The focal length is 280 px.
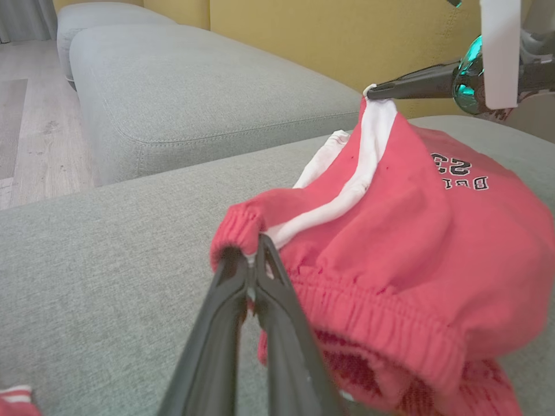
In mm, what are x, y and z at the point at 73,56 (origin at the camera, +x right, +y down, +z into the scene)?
(-695, -521, 900)

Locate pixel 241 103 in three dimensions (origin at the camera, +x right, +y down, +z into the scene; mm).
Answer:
(-63, -180, 492)

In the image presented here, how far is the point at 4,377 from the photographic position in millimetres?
103

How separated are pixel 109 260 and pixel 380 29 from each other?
0.727 m

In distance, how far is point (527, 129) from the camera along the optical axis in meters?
0.752

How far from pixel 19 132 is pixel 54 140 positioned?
0.182m

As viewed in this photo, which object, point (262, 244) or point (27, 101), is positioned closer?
point (262, 244)

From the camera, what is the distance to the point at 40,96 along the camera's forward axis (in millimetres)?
1306

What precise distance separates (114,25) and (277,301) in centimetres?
133.5

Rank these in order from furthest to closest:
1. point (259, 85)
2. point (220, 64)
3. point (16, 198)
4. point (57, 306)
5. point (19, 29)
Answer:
point (19, 29), point (16, 198), point (220, 64), point (259, 85), point (57, 306)

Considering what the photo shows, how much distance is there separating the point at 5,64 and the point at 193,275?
2534 mm

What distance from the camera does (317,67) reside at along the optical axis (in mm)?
818

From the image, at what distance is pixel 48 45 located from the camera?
2.160m

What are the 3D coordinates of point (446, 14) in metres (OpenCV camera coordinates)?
(0.315, -0.364, 0.559)

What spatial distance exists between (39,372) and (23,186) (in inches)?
37.01

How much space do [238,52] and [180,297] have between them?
78.5cm

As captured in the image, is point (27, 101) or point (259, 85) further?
point (27, 101)

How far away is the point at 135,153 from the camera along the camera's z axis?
398 millimetres

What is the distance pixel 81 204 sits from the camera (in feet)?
0.667

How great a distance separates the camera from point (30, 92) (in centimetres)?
135.0

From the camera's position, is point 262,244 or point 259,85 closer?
point 262,244

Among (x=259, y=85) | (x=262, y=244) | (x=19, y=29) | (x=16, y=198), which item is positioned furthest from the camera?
(x=19, y=29)

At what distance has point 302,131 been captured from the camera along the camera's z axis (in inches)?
20.63
